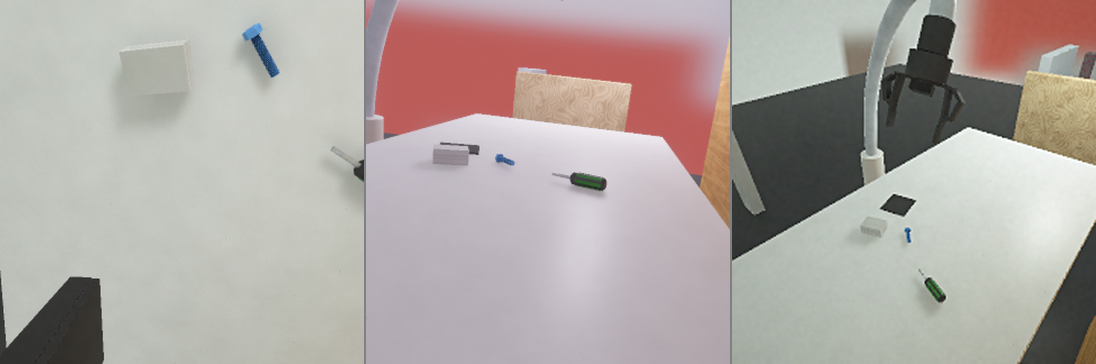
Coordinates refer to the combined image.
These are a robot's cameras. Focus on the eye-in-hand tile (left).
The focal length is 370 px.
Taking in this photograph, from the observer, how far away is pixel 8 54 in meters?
0.402

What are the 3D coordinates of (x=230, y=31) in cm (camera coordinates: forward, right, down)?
(34.4, 4.5, -13.8)

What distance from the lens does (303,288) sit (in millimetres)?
485

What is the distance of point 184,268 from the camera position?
0.510m

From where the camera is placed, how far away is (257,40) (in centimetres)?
33.1

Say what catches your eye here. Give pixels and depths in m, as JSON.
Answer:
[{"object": "bolt", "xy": [261, 49], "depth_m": 0.335}]

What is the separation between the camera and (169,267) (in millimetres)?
515

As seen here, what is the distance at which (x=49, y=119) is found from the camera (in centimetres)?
43.3

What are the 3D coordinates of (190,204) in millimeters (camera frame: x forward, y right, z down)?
(452, 10, 27)

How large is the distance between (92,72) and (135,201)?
16.1 centimetres

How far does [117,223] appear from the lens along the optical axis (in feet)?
1.616

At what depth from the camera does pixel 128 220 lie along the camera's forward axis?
485 mm
